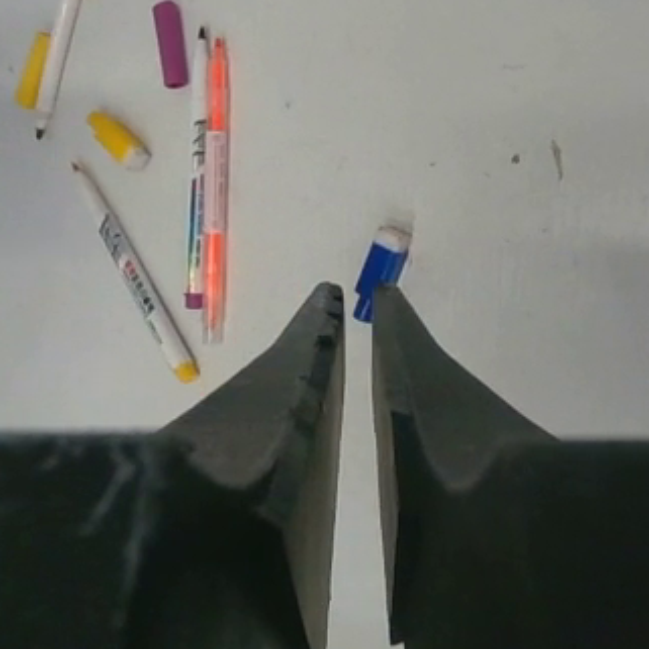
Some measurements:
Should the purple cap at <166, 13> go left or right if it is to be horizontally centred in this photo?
Right
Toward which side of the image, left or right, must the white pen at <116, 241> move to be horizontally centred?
Right
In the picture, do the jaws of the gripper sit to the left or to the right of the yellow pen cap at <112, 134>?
Right
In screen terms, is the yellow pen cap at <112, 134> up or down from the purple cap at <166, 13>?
Down
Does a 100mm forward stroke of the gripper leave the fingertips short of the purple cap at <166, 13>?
Yes
